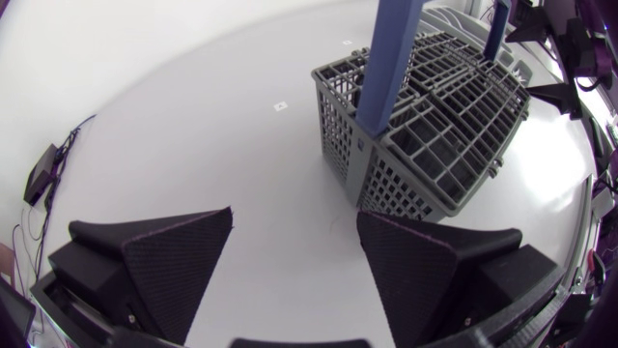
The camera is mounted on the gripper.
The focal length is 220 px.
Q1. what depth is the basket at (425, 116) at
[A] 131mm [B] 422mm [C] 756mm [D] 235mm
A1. [A]

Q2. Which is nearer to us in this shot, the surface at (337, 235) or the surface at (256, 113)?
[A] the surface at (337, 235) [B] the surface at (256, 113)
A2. [A]

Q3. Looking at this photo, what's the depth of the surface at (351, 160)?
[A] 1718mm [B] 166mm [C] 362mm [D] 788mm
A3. [B]

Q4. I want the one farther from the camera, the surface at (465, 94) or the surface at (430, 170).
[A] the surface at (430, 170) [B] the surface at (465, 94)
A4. [B]

